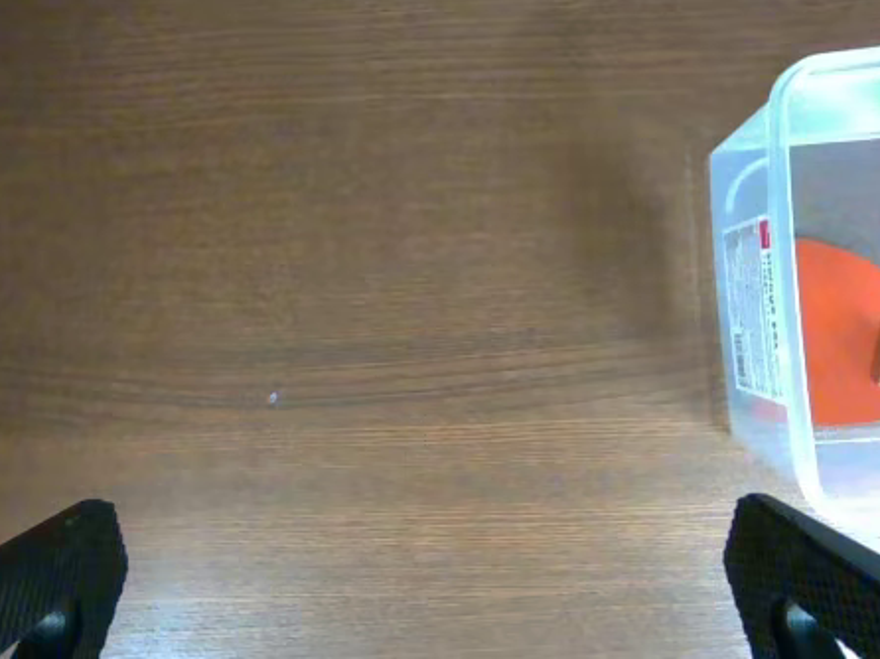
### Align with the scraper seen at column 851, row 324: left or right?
right

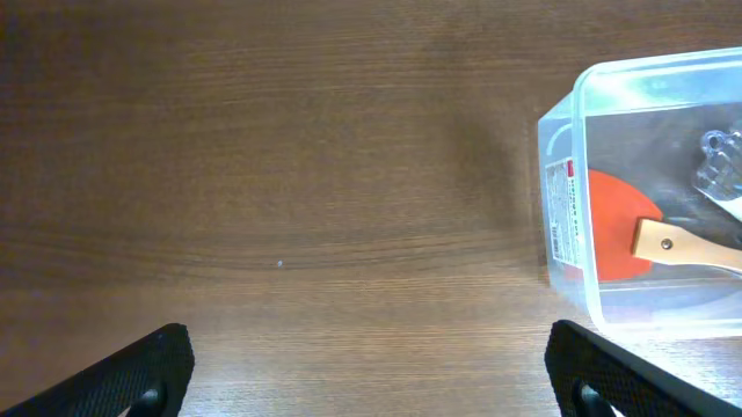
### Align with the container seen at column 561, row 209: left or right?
right

